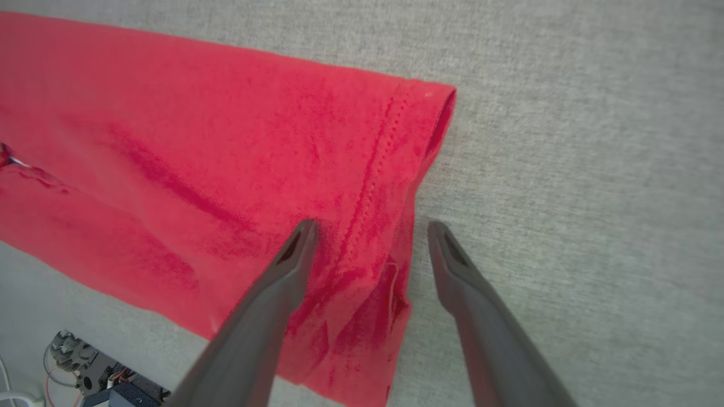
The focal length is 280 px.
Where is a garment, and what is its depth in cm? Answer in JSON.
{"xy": [192, 142], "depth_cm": 13.1}
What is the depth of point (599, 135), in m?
0.092
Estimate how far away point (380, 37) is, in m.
0.108
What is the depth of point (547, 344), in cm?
10.0
